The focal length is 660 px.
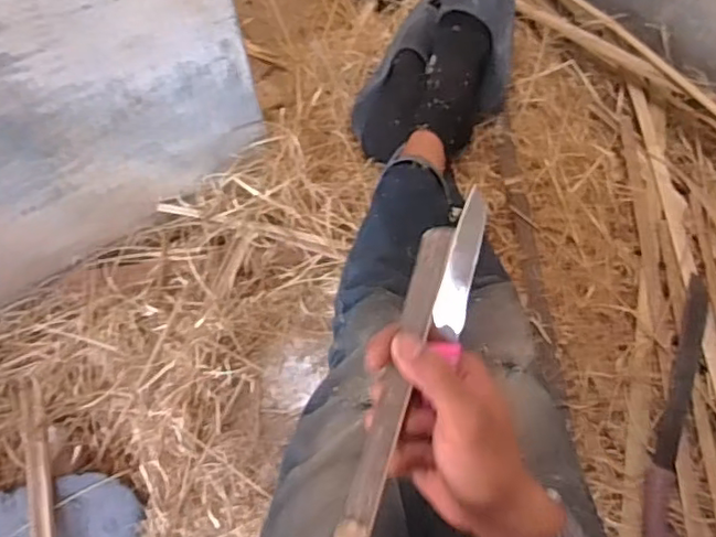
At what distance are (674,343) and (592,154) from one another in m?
0.322

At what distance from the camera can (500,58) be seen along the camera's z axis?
3.340 ft

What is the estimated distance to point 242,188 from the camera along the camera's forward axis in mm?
1003

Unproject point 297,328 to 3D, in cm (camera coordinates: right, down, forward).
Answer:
(-9.0, 9.1, 100.3)

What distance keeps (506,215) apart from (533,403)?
16.84 inches

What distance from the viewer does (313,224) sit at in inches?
40.50

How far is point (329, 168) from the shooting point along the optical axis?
42.34 inches

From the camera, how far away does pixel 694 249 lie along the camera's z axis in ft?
3.174

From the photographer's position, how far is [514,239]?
3.278ft

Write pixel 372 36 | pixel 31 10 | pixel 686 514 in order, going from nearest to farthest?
pixel 31 10 < pixel 686 514 < pixel 372 36

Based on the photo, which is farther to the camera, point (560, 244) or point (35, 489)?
point (560, 244)

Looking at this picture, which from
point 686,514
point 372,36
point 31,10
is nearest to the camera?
point 31,10

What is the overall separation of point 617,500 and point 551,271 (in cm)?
33.3

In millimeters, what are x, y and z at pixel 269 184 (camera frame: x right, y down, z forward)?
(-133, -128, 1023)

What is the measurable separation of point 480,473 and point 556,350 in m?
0.597

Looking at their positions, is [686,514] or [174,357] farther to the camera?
[174,357]

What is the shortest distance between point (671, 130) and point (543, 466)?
28.04 inches

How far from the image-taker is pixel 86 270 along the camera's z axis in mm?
1007

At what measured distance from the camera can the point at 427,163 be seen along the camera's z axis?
88.6cm

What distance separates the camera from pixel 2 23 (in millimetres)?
696

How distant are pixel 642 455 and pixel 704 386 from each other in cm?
13.8

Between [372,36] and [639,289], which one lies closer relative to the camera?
[639,289]

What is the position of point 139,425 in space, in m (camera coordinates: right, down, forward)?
(-0.297, 0.215, 0.919)
